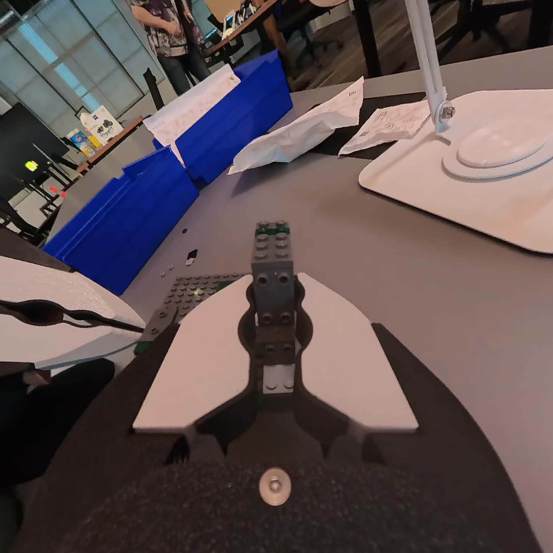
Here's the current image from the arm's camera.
Can you tell how far the surface at <177, 316> is from the camera? Reply in plain English.
Depth: 7.4 in.
Camera-to-surface at <149, 121> range? Reply in plain English.
26.6 in.
Say which is more distant from the camera: the surface at <313, 87> or the surface at <543, 538>. Reply in plain English.
I think the surface at <313, 87>.
